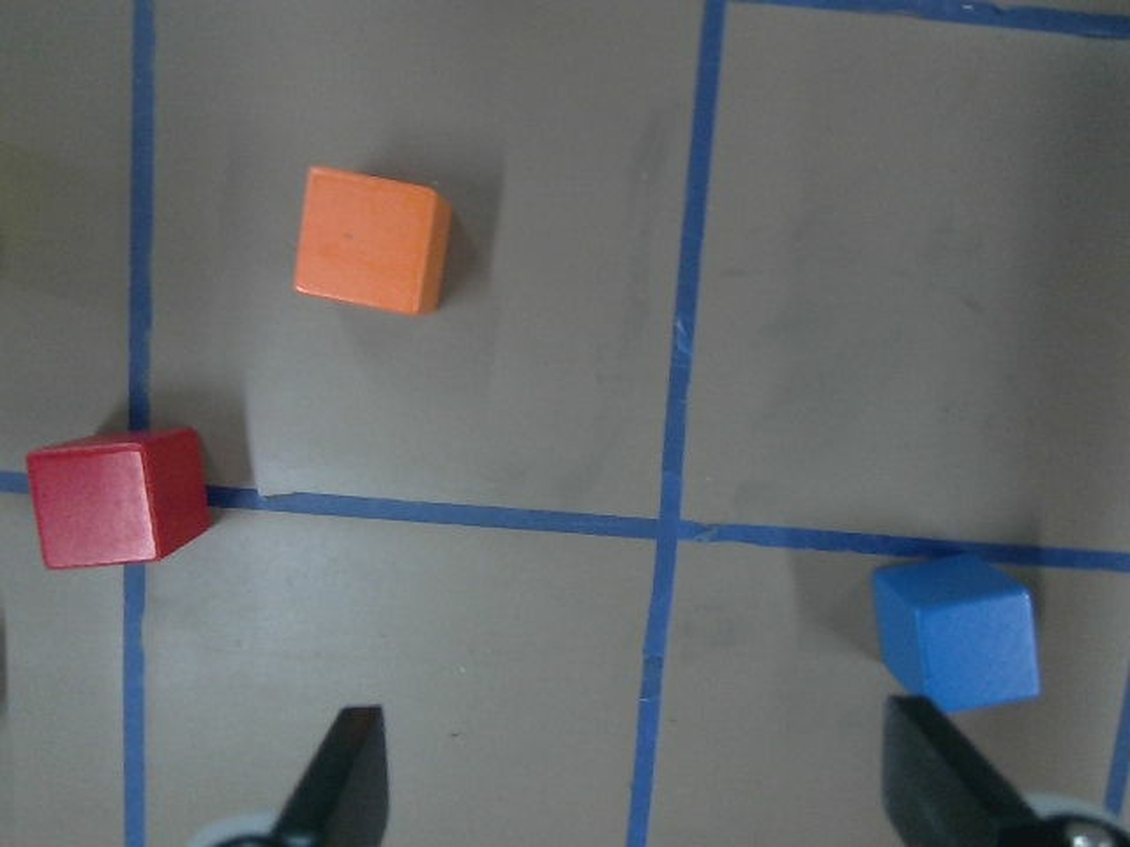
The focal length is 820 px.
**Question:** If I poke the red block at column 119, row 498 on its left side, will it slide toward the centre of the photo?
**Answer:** yes

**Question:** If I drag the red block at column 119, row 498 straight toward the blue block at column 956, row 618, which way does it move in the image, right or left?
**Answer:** right

